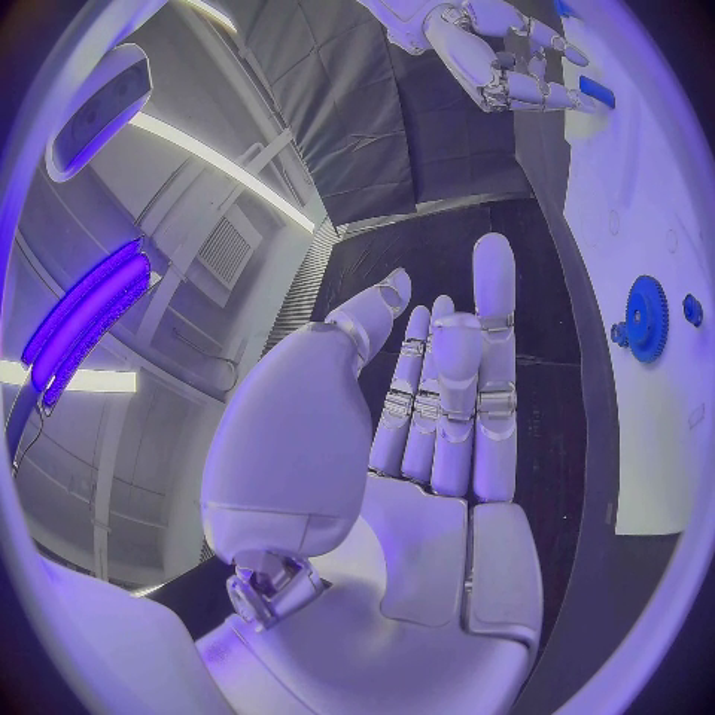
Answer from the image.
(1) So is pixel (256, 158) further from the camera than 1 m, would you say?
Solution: Yes.
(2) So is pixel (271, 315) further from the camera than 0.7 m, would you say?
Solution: Yes.
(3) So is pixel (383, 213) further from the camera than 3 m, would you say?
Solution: No.
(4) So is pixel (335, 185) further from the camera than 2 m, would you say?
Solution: No.
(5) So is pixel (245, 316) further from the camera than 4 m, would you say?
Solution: No.
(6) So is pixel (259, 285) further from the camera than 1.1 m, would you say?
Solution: Yes.
